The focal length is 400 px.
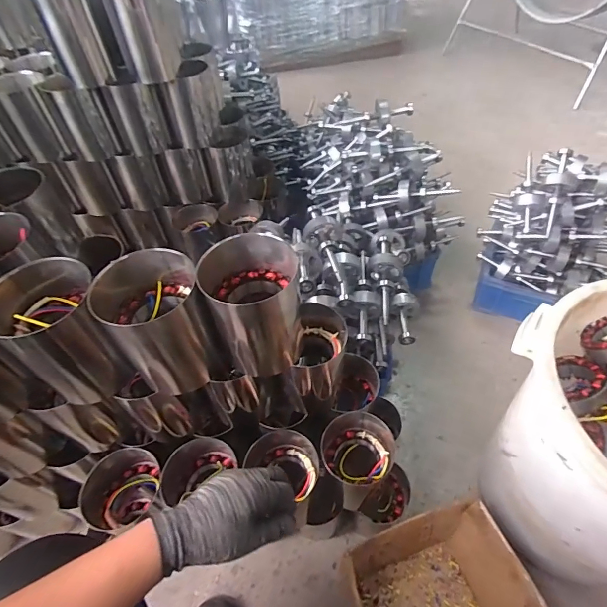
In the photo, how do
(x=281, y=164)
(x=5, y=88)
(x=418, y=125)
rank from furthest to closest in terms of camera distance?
(x=418, y=125) → (x=281, y=164) → (x=5, y=88)

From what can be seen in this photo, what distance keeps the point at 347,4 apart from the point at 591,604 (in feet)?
8.99

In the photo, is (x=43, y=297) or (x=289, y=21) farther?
(x=289, y=21)

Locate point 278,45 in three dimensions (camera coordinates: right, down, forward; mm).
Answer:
(-144, -1531, 2366)

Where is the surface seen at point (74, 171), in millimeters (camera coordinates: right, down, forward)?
(-556, -322, 994)

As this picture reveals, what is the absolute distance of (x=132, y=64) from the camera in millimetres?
855

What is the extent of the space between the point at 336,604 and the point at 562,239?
3.148ft

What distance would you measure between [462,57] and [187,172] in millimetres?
2040

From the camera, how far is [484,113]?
2.07m

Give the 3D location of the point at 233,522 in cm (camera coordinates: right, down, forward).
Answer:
(-7.2, 22.9, 41.5)

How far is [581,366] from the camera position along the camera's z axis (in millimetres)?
671

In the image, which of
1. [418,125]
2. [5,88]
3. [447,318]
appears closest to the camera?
[5,88]

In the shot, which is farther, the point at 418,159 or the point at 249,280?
the point at 418,159

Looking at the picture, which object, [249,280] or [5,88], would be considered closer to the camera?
[249,280]

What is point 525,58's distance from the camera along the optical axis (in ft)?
6.88

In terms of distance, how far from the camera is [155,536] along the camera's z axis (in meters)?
0.41

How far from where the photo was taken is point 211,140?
101.7cm

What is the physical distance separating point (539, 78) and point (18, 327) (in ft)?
8.17

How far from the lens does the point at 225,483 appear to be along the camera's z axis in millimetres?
447

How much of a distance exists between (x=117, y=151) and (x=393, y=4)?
6.854 ft

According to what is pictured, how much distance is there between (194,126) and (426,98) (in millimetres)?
1764

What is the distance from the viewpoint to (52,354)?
1.611ft

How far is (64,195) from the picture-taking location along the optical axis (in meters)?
1.12
